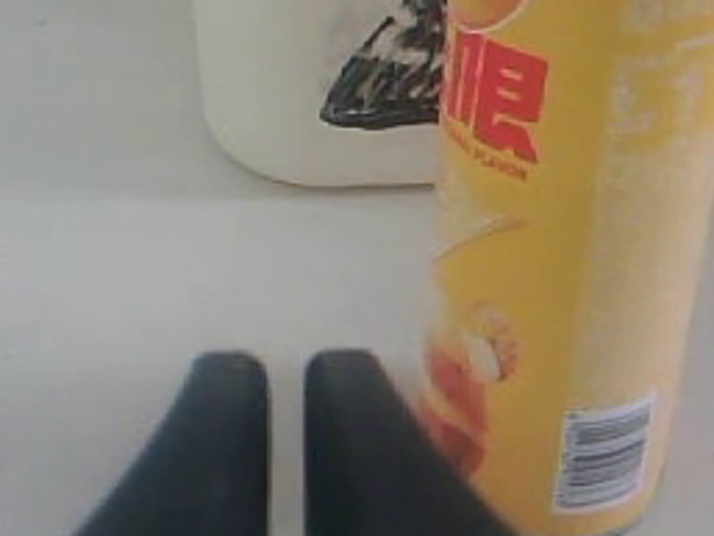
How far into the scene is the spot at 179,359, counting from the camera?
approximately 41.0 cm
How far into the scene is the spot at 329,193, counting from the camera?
approximately 48.3 cm
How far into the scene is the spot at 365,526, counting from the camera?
approximately 8.7 cm
